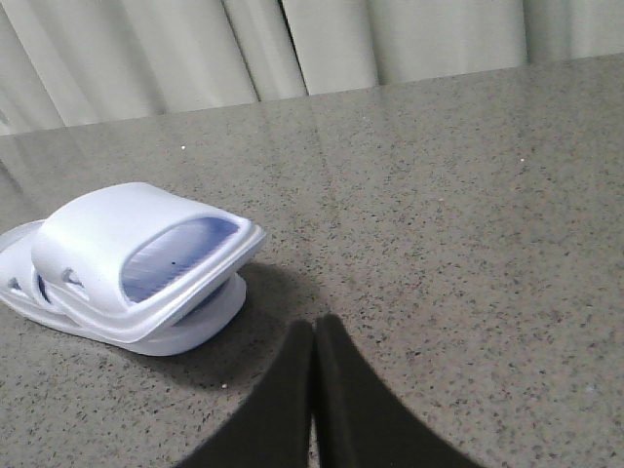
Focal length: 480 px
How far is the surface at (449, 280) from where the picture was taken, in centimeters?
29.1 cm or so.

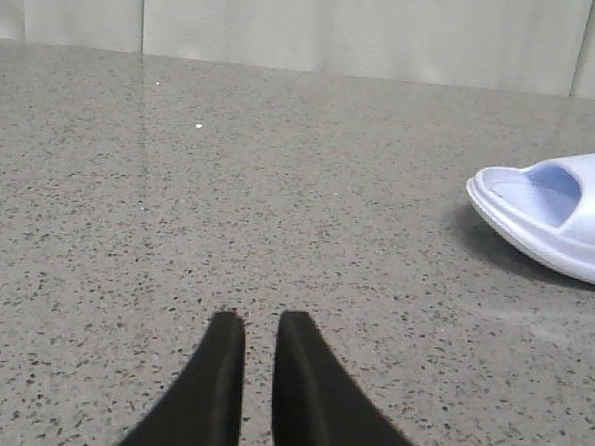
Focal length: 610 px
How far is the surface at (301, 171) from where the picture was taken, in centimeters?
39.1 cm or so.

